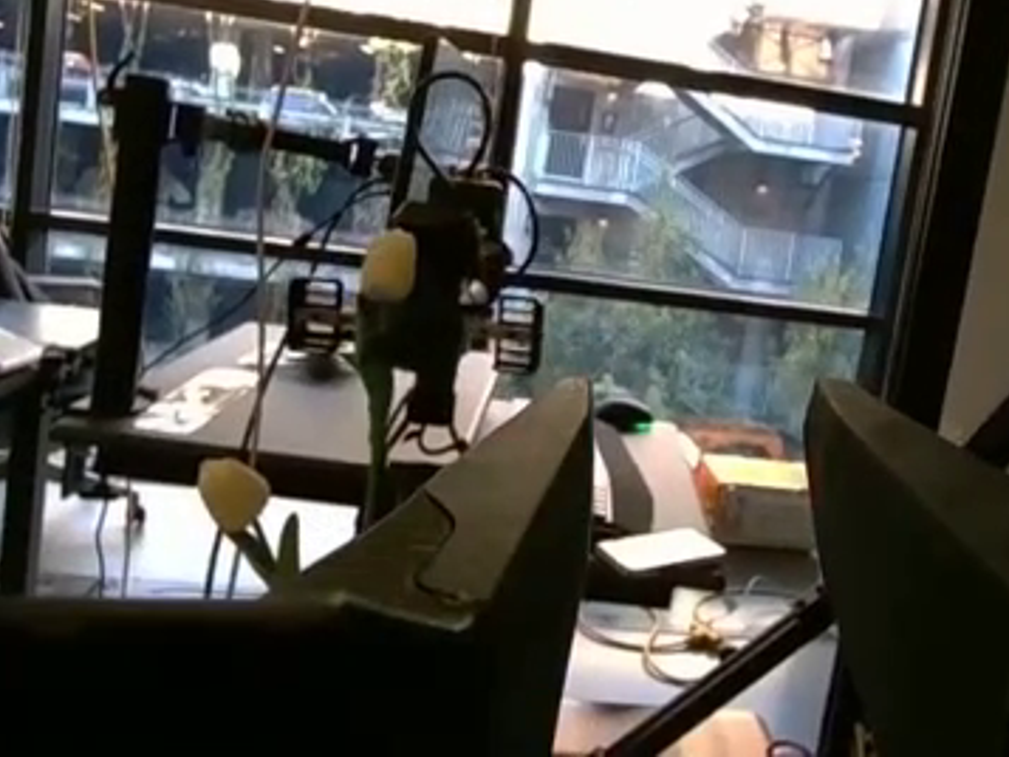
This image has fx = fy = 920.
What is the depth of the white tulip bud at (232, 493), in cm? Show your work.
Physical span ≈ 4.5 cm
Opposite edges: (202, 463), (256, 517)
Apparent span = √((256 − 202)² + (517 − 463)²) = 76 px
Depth = focal length × physical span / apparent span = 920 × 4.5 / 76 = 54.5 cm
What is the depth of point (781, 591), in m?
3.099
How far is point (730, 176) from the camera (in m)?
3.526
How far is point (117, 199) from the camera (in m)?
1.023
